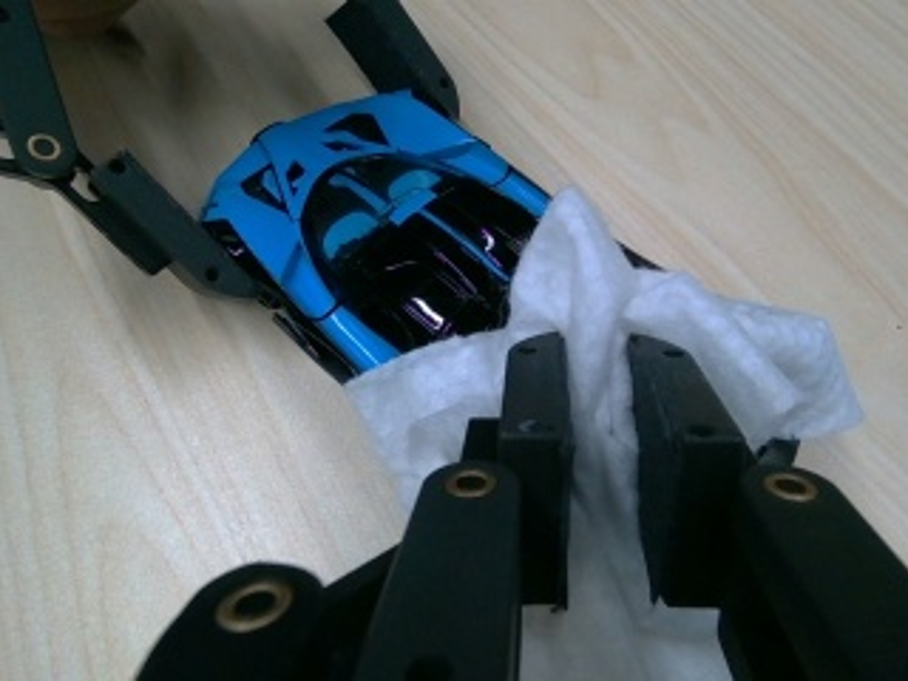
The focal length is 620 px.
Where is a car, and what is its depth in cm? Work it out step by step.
Pixel: (373, 211)
Edges: (286, 333), (466, 132)
Span in pixels = sqrt((466 - 286)^2 + (333 - 132)^2) = 270 px
Real span ≈ 6.7 cm
Distance from the camera = focal length * real span / span in pixels = 620 * 6.7 / 270 = 15.4 cm
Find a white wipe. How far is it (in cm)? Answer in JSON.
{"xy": [764, 350], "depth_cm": 11.3}
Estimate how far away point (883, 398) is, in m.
0.153
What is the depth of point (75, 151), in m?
0.116
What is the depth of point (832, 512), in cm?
6.3
